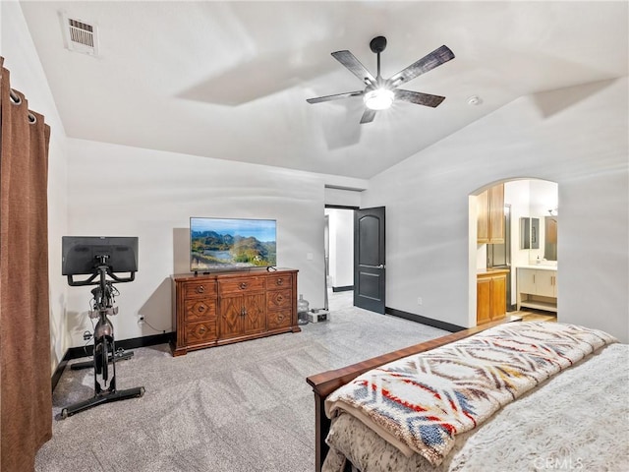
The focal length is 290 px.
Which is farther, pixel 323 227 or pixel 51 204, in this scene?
pixel 323 227

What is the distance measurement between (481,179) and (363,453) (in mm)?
4046

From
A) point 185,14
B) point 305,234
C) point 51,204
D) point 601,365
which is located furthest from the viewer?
point 305,234

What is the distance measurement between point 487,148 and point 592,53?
55.8 inches

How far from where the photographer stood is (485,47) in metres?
2.67

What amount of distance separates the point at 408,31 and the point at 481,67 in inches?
41.0

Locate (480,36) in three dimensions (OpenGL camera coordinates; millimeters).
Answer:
(1451, 1744, -2531)

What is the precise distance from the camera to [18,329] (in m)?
1.63

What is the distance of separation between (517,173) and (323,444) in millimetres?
3917

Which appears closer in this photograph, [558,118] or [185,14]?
[185,14]

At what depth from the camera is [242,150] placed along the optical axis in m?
4.23

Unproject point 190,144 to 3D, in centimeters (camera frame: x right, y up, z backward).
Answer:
(-168, 124, -390)

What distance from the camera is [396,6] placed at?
221cm

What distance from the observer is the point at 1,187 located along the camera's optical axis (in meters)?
1.46

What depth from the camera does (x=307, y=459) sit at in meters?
1.88

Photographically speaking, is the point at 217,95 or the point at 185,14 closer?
the point at 185,14

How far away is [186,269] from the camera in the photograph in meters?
4.14

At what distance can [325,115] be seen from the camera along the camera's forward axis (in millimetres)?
3693

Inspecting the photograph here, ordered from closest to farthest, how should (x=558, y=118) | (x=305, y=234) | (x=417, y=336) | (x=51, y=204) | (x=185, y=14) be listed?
1. (x=185, y=14)
2. (x=51, y=204)
3. (x=558, y=118)
4. (x=417, y=336)
5. (x=305, y=234)

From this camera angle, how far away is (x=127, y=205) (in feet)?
12.3

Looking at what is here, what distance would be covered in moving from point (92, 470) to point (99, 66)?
3.08 meters

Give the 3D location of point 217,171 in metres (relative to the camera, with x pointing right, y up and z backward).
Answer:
(-1.47, 0.98, -4.39)

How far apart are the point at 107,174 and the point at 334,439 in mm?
3994
